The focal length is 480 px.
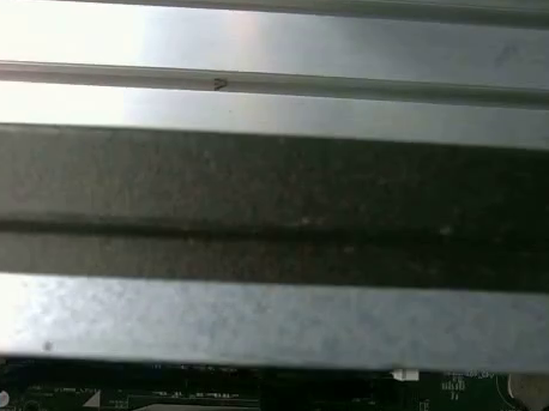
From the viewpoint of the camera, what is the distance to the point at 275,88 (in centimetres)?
22.4

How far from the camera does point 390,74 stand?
22.7cm

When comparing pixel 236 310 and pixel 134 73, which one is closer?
pixel 236 310

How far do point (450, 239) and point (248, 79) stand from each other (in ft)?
0.645

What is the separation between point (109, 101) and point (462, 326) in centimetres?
20.5

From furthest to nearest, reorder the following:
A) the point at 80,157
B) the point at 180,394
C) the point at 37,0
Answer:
the point at 37,0 → the point at 180,394 → the point at 80,157

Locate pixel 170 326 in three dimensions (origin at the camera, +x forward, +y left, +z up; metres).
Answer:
(0.038, 0.008, -0.010)

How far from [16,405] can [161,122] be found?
0.427 feet

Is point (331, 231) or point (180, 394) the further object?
point (180, 394)

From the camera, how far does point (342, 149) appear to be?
3.9cm

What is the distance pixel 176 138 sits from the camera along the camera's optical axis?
0.126 feet

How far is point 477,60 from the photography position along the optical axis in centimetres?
23.1

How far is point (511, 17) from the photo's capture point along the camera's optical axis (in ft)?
0.775

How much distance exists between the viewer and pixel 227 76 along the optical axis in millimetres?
224

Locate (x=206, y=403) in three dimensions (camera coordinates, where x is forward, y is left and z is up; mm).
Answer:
(177, 26, -76)

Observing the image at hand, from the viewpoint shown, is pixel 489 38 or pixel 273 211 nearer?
pixel 273 211

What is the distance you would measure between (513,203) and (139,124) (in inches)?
7.71

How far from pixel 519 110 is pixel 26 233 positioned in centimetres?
23.8

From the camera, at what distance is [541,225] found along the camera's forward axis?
39mm

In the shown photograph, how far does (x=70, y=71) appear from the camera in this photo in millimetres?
215

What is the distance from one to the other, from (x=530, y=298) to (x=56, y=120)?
0.694 ft

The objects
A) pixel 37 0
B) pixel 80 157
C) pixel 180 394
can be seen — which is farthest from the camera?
pixel 37 0

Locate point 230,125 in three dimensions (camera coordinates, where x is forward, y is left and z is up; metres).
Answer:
(0.218, 0.020, 0.036)
